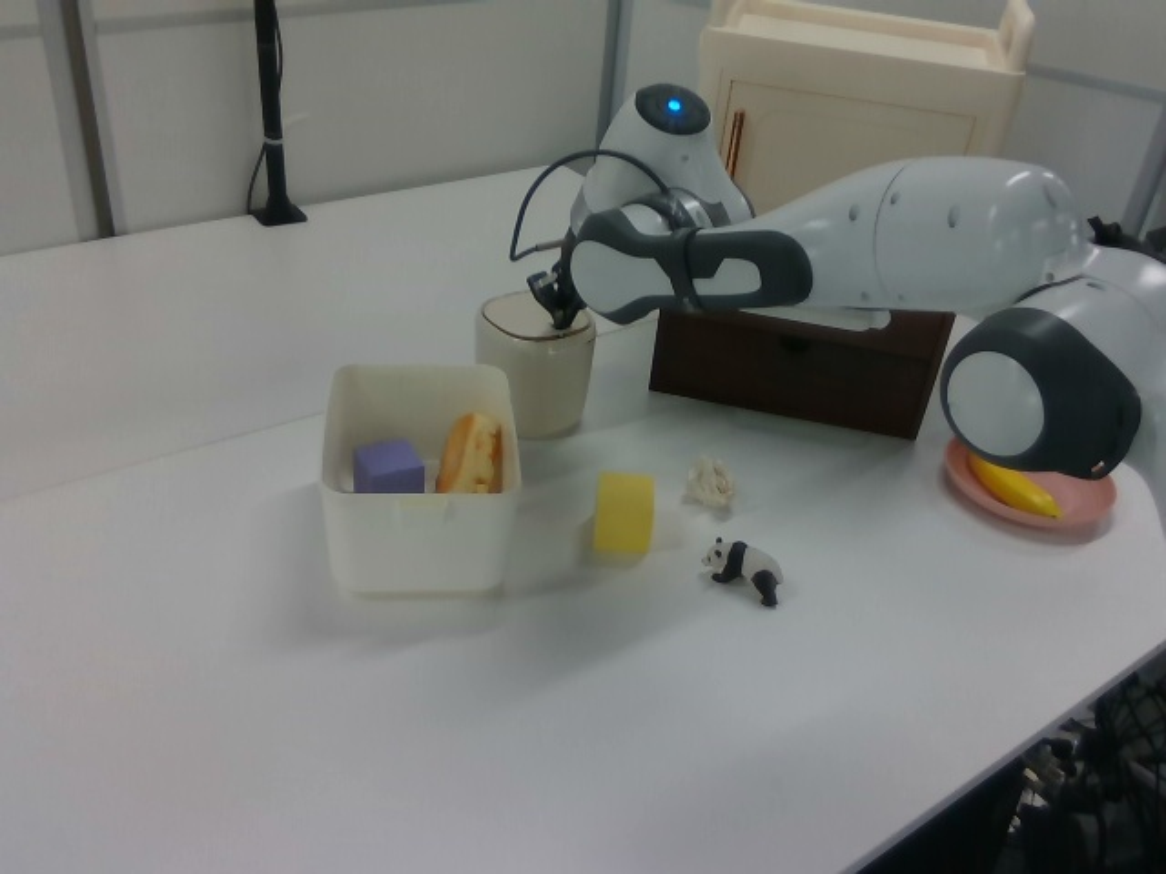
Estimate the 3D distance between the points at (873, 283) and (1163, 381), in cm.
20.8
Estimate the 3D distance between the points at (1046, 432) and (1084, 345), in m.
0.06
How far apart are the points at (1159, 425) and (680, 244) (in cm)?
37.4
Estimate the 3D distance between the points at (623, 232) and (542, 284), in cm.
25.9
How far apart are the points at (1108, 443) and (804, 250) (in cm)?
25.6
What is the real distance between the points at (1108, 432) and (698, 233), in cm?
34.8
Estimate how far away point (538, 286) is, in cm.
117.7
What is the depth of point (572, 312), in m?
1.26
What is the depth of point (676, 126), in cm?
95.9
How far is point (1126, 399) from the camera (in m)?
0.64
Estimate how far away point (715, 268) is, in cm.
85.8
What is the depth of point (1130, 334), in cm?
67.1
